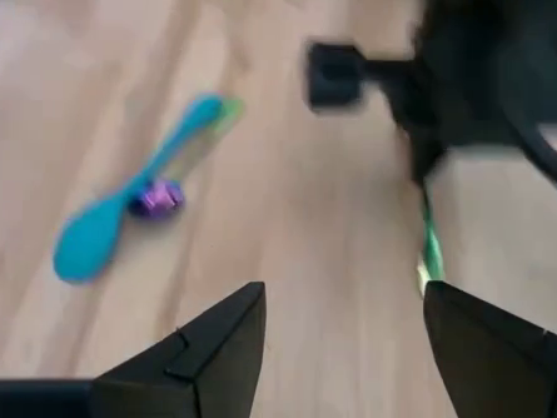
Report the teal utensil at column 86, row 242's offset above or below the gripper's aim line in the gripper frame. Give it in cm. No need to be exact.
Down 4 centimeters
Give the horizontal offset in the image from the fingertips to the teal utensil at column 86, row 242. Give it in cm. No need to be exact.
Left 14 centimeters
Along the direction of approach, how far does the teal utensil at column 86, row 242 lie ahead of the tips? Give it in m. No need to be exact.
0.13 meters
